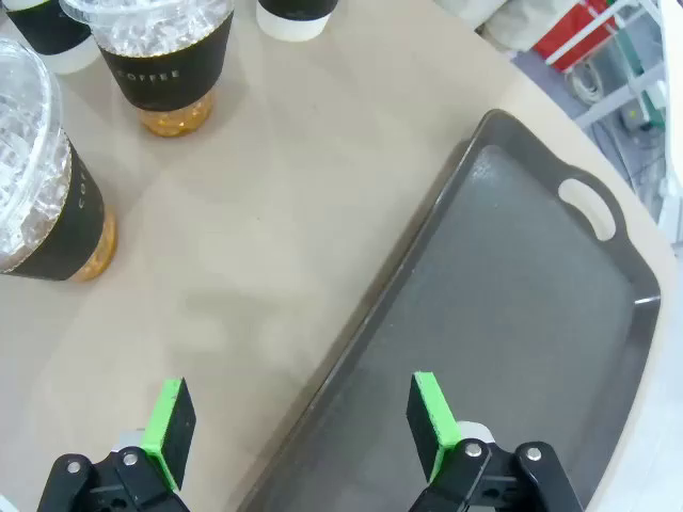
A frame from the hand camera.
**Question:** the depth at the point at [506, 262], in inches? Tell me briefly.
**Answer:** The point at [506, 262] sits 11.7 inches from the camera.

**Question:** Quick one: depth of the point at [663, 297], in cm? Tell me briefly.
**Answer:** From where the picture was taken, the point at [663, 297] is about 36.5 centimetres away.

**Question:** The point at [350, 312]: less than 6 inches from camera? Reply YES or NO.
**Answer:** NO

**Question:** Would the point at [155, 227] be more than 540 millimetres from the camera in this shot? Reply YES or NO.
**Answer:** NO

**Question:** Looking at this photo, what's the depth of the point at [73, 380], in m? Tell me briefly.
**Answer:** Relative to the camera, the point at [73, 380] sits at a depth of 0.204 metres.

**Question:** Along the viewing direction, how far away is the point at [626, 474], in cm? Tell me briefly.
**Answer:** From the viewpoint of this photo, the point at [626, 474] is 31.8 centimetres away.

